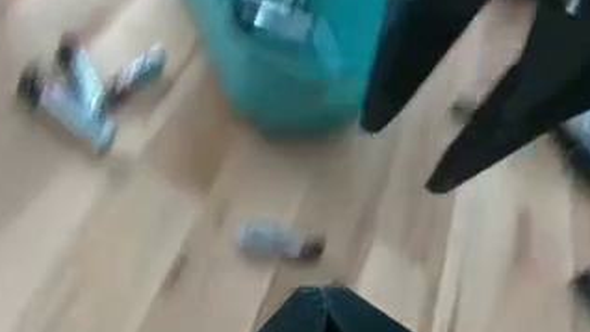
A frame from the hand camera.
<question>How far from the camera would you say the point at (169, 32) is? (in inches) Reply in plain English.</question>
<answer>The range from the camera to the point at (169, 32) is 13.6 in.</answer>
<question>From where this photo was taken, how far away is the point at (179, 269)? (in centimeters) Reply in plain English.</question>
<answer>In this image, the depth of the point at (179, 269) is roughly 26.2 cm.</answer>
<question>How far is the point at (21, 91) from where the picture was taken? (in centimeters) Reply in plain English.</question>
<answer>The distance between the lens and the point at (21, 91) is 27.7 cm.</answer>
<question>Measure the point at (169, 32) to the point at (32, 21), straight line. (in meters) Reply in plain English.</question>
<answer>A string stretched from the point at (169, 32) to the point at (32, 21) would measure 0.073 m.</answer>
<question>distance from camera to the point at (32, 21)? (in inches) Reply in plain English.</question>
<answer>The point at (32, 21) sits 12.0 in from the camera.</answer>
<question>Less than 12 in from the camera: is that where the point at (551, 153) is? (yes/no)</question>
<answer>no</answer>
